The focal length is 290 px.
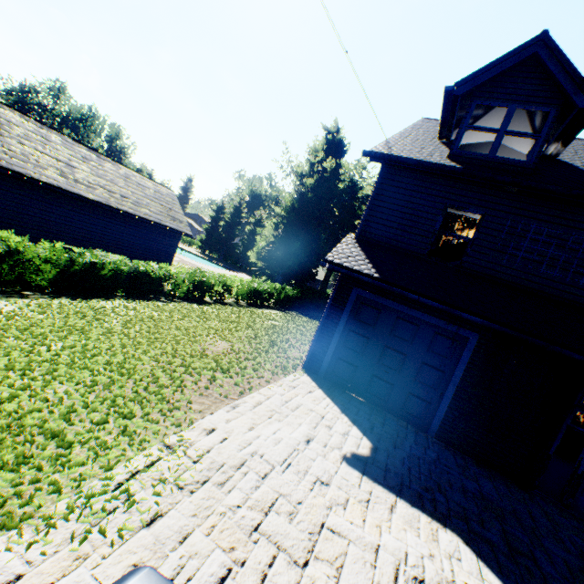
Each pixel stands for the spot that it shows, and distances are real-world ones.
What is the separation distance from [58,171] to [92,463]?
44.0ft

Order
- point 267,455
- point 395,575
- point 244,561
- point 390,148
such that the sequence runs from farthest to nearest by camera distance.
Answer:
1. point 390,148
2. point 267,455
3. point 395,575
4. point 244,561

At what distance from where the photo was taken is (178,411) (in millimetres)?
4934

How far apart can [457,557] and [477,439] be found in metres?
4.21

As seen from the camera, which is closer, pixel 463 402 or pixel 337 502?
pixel 337 502

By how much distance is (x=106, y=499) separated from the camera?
3109 mm

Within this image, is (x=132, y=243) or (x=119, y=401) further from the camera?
(x=132, y=243)

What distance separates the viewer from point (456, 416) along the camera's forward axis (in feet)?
25.0

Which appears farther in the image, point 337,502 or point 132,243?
point 132,243

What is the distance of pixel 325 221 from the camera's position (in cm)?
4300

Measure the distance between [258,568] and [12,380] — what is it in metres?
4.77

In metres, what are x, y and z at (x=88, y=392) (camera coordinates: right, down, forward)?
(-3.43, 1.70, 4.91)

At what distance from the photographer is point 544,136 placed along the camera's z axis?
296 inches

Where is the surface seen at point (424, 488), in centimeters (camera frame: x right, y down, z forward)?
(242, 358, 531)

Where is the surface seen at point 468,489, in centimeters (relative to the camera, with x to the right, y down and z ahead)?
(355, 397, 588)

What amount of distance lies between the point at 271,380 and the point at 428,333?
4482 millimetres

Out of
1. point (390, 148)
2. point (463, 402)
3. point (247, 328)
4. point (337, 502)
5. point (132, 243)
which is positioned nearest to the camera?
point (337, 502)

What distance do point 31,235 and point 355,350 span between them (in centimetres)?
1342

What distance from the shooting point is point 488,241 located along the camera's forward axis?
7641 millimetres

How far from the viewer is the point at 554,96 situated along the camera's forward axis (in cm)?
750

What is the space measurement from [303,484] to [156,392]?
2.95m

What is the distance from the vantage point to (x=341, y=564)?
10.8 feet

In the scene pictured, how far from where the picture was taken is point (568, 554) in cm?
502
